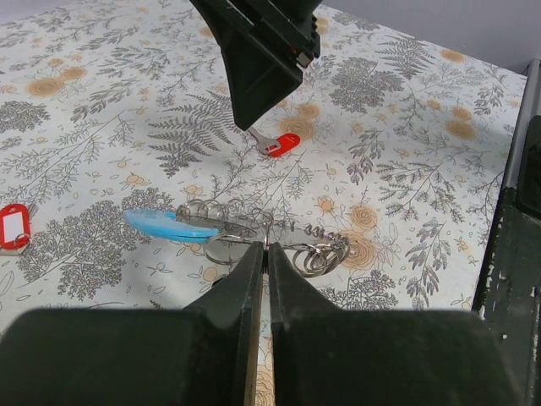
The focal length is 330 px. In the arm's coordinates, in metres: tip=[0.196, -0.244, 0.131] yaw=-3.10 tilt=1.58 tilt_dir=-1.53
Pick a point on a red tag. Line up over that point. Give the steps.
Red tag: pixel (13, 215)
Going straight down, the gripper lands at: (250, 338)
Offset right in the picture ≈ -0.210 m
Offset up in the picture ≈ 0.096 m
Picture right, in the arm's axes = (cos(yaw), sin(yaw)) = (cos(-3.10), sin(-3.10)) = (-0.999, -0.042)
Picture up, in the arm's axes = (-sin(yaw), cos(yaw)) = (0.042, -0.999)
Move = offset right × picture right + offset up × picture up = -0.210 × (-0.999, -0.042) + 0.096 × (0.042, -0.999) = (0.214, -0.087) m
Goal = tip + move = (0.196, -0.244) + (0.214, -0.087) = (0.410, -0.331) m
Length of the move = √(0.214² + (-0.087)²) = 0.231 m
Lined up to begin with (within 0.02 m)? 0.231 ≥ 0.02, so no
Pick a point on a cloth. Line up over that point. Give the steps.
Cloth: pixel (117, 117)
Going straight down, the gripper lands at: (250, 338)
Offset right in the picture ≈ -0.163 m
Offset up in the picture ≈ 0.240 m
Picture right, in the arm's axes = (cos(yaw), sin(yaw)) = (cos(-3.10), sin(-3.10)) = (-0.999, -0.042)
Picture up, in the arm's axes = (-sin(yaw), cos(yaw)) = (0.042, -0.999)
Move = offset right × picture right + offset up × picture up = -0.163 × (-0.999, -0.042) + 0.240 × (0.042, -0.999) = (0.173, -0.233) m
Goal = tip + move = (0.196, -0.244) + (0.173, -0.233) = (0.369, -0.477) m
Length of the move = √(0.173² + (-0.233)²) = 0.290 m
Lined up to begin with (within 0.02 m)? 0.290 ≥ 0.02, so no
